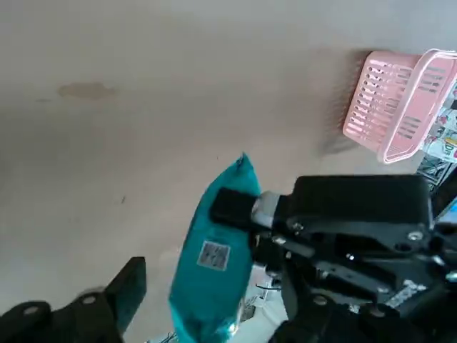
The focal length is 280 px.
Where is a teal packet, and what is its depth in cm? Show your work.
Location: (215, 264)
Opposite edges: (184, 241), (251, 257)
Span in the image = √((251 − 184)² + (257 − 241)²) = 69 px
Real span ≈ 4.2 cm
Distance = focal length × real span / span in the image = 280 × 4.2 / 69 = 17.0 cm
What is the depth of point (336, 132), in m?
0.786
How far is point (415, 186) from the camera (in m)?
0.132
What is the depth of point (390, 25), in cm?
68.6
